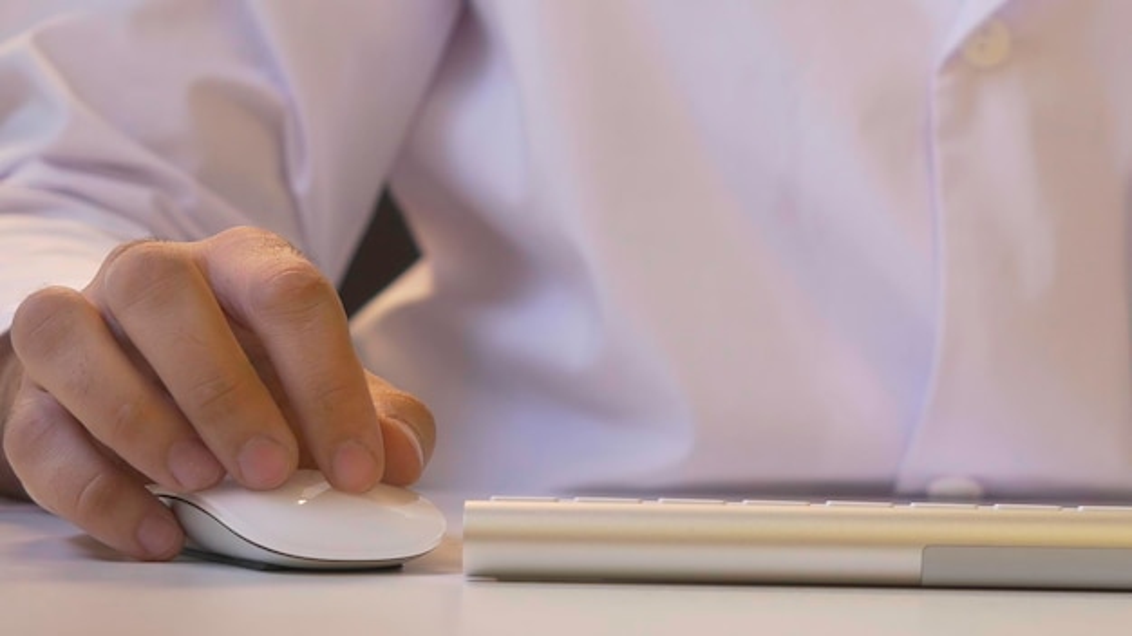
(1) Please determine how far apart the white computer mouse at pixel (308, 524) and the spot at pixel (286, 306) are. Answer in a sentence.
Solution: The distance from the white computer mouse at pixel (308, 524) to the spot at pixel (286, 306) is 62 mm.
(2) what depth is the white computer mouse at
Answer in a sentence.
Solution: The z-distance from the camera to the white computer mouse is 541 mm.
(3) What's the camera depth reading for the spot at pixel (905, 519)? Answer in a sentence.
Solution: Along the camera's viewing axis, the spot at pixel (905, 519) is 529 mm out.
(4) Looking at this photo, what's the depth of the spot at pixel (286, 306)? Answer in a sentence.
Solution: The range from the camera to the spot at pixel (286, 306) is 574 mm.
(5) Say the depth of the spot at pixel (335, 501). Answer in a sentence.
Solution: Relative to the camera, the spot at pixel (335, 501) sits at a depth of 551 mm.
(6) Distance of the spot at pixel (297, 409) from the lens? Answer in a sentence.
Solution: The camera is separated from the spot at pixel (297, 409) by 572 mm.
